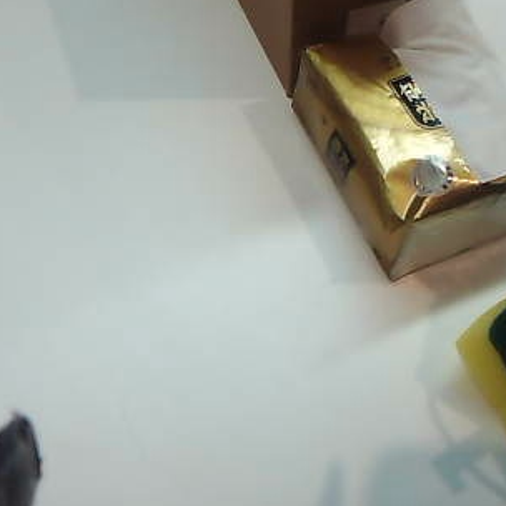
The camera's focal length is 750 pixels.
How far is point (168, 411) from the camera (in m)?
0.363
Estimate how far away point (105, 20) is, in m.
0.514
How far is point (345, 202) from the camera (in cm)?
44.2
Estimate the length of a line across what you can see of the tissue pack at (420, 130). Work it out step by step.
Physical span ≈ 13.6 cm
Edges: (369, 37), (483, 242)
Span in the image = sqrt((483 - 369)^2 + (242 - 37)^2) = 235 px
